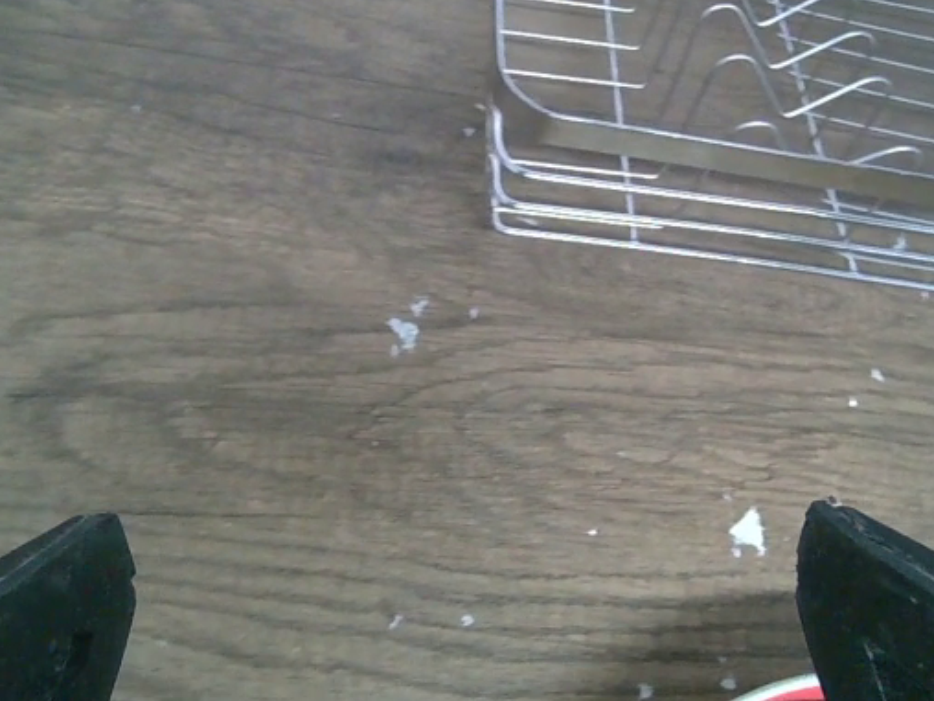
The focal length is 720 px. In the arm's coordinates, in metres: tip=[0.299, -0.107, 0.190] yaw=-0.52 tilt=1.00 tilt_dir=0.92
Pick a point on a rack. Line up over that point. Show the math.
Rack: pixel (743, 78)
Spot straight below the gripper: (367, 661)
Error right in the picture ≈ 0.208 m
Error up in the picture ≈ 0.315 m
Picture right, in the arm's axes = (cos(yaw), sin(yaw)) = (cos(-0.52), sin(-0.52)) = (0.868, -0.497)
Picture up, in the arm's axes = (-sin(yaw), cos(yaw)) = (0.497, 0.868)
Move = error right · picture right + error up · picture up = 0.208 · (0.868, -0.497) + 0.315 · (0.497, 0.868) = (0.337, 0.170) m
Goal = tip + move = (0.299, -0.107) + (0.337, 0.170) = (0.636, 0.063) m
Length of the move = √(0.337² + 0.170²) = 0.377 m
Lined up already (within 0.02 m)? 0.377 ≥ 0.02, so no
